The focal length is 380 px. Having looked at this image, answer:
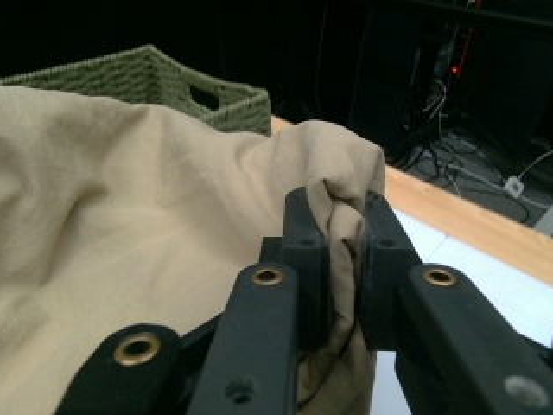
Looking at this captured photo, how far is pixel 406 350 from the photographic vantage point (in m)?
0.07

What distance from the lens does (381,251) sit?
0.08 metres

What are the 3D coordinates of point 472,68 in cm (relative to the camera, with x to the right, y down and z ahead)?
(93.9, -66.6, 172.6)

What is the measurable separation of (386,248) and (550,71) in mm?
1575

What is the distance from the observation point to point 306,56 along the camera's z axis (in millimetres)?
1409

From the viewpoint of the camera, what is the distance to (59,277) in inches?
7.40

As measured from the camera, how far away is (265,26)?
54.94 inches

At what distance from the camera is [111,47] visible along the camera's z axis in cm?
109.7

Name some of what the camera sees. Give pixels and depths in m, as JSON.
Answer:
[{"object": "garment", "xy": [343, 215], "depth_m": 0.092}, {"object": "cloth", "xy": [83, 234], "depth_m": 0.196}, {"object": "green woven basket", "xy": [151, 82], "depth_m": 0.567}]

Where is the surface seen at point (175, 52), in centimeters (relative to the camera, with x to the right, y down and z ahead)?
(-32.3, -49.9, 123.2)

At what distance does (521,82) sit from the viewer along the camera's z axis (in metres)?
1.42

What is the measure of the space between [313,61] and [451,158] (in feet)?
2.70

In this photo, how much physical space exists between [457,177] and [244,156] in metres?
1.65

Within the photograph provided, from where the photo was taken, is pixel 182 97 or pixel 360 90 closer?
pixel 182 97

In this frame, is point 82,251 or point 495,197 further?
point 495,197

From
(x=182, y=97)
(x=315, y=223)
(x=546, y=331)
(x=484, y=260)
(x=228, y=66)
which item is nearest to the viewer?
(x=315, y=223)

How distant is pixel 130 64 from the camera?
538 millimetres
